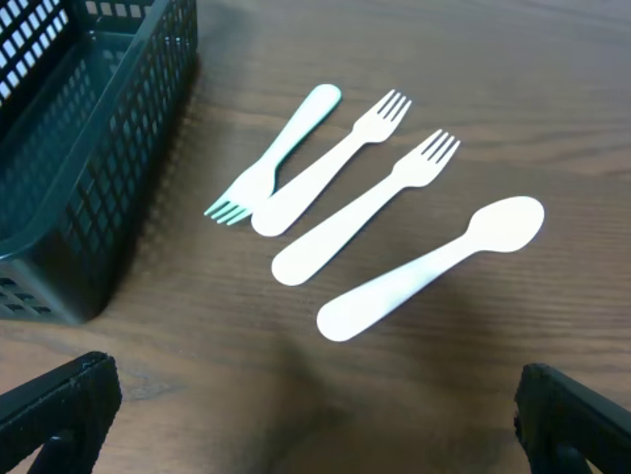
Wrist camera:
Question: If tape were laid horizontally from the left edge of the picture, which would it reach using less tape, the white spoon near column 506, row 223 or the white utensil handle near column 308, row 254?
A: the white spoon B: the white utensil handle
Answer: B

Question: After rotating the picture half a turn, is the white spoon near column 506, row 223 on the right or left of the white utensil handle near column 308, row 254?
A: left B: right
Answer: A

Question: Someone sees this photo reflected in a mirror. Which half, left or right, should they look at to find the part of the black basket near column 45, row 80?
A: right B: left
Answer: A

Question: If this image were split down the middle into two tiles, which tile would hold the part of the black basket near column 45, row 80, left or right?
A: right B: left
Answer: B

